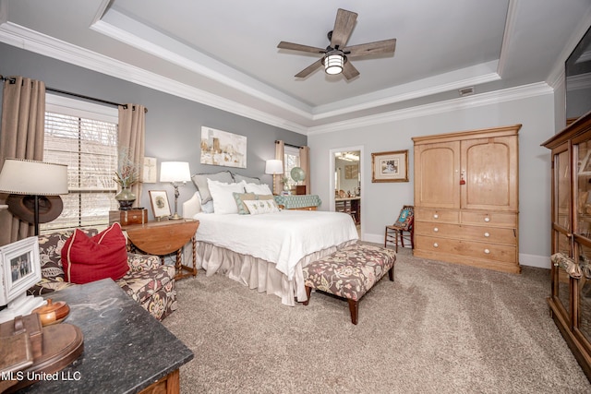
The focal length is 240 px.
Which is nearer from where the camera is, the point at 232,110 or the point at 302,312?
the point at 302,312

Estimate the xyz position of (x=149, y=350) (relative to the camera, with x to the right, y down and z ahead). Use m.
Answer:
(-0.40, 0.42, 0.67)

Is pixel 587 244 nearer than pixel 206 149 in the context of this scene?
Yes

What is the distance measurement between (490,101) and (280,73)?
126 inches

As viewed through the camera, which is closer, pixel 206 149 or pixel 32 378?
pixel 32 378

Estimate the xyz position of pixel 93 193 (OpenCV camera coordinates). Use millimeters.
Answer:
(-2214, -41, 2680)

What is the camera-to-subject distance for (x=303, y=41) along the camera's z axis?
2.86 m

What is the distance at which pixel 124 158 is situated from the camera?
2.76m

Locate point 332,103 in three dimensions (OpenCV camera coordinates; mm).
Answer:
(729, -1817, 4758)

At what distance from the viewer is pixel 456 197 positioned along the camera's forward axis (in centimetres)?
352

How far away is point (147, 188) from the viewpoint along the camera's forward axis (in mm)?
3102

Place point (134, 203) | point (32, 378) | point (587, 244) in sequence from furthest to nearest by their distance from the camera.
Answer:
1. point (134, 203)
2. point (587, 244)
3. point (32, 378)

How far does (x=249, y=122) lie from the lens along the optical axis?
14.4ft

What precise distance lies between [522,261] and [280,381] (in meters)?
3.95

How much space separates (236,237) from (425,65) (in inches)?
132

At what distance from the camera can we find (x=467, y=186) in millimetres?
3447

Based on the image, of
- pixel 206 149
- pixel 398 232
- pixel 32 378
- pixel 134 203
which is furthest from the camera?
pixel 398 232

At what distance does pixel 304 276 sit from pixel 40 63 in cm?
323

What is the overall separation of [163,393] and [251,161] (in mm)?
3991

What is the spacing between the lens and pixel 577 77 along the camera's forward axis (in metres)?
2.14

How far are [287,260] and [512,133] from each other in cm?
333

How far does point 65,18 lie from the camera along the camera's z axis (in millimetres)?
2100

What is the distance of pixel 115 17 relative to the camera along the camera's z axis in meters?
2.33
